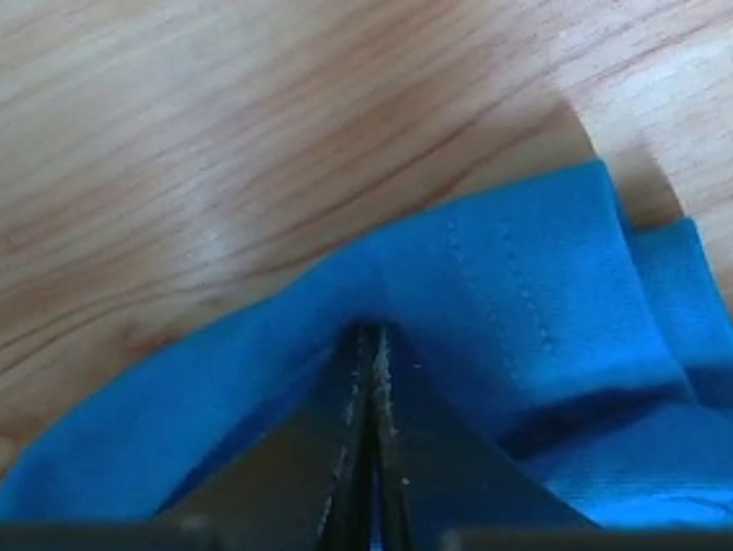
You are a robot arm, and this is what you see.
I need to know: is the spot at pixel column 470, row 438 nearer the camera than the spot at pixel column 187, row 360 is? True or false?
True
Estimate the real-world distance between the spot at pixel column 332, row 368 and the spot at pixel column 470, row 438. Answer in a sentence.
Going straight from the spot at pixel column 332, row 368 to the spot at pixel column 470, row 438 covers 1.1 inches.
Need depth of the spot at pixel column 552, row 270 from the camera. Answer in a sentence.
Relative to the camera, the spot at pixel column 552, row 270 sits at a depth of 5.2 inches.
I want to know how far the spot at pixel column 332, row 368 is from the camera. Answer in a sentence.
From where the picture was taken, the spot at pixel column 332, row 368 is about 4.9 inches away.
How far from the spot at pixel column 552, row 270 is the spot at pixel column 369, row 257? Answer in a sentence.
The spot at pixel column 369, row 257 and the spot at pixel column 552, row 270 are 1.0 inches apart.
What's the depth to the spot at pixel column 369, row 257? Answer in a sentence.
The range from the camera to the spot at pixel column 369, row 257 is 5.4 inches.
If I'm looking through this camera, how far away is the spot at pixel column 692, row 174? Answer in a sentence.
Looking through the camera, the spot at pixel column 692, row 174 is about 5.4 inches away.
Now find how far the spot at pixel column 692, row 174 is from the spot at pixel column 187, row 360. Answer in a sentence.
The spot at pixel column 187, row 360 and the spot at pixel column 692, row 174 are 3.0 inches apart.
